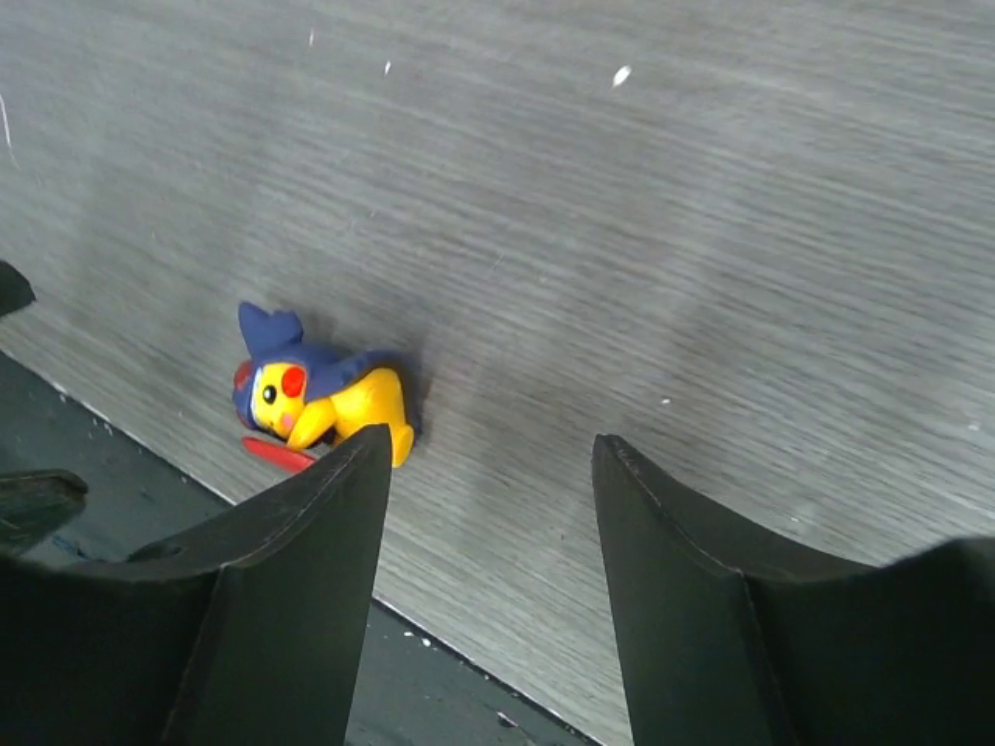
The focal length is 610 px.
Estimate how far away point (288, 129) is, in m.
0.220
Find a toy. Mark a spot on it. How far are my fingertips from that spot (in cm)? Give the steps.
Where the fingertips would meet: pixel (488, 446), depth ≈ 14.9 cm
Toy: pixel (299, 392), depth ≈ 18.4 cm
Forward = object depth - fingertip depth = 18.4 - 14.9 = 3.5 cm
Right of the fingertips ≈ -5.8 cm
Down from the fingertips ≈ -1.2 cm
Distance = √(forward² + right² + down²) = √(3.5² + (-5.8)² + (-1.2)²) = 6.9 cm
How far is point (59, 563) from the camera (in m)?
0.267
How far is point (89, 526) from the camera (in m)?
0.265
